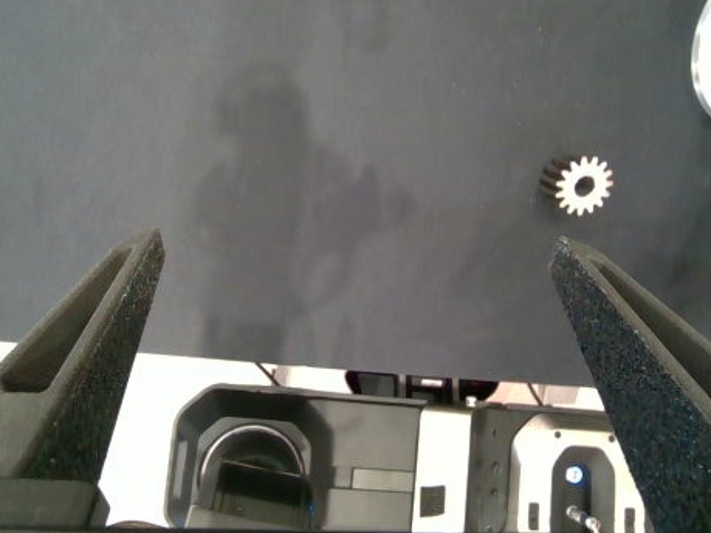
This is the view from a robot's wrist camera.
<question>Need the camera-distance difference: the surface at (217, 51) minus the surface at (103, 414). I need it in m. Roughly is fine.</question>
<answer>0.24 m</answer>
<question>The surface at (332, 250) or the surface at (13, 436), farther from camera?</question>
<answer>the surface at (332, 250)</answer>
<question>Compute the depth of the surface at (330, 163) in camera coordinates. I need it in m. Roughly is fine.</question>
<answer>0.36 m</answer>
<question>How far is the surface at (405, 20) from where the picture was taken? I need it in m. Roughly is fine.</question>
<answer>0.34 m</answer>
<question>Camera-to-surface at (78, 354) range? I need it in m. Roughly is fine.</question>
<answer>0.08 m</answer>
